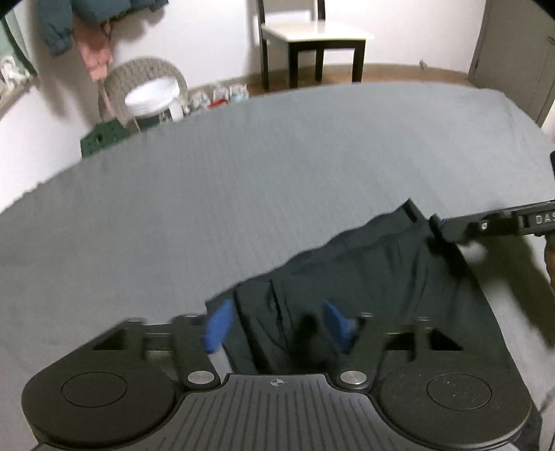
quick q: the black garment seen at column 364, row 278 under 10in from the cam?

yes

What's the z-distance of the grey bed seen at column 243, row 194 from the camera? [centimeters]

23.9cm

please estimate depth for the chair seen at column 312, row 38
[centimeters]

78.3cm

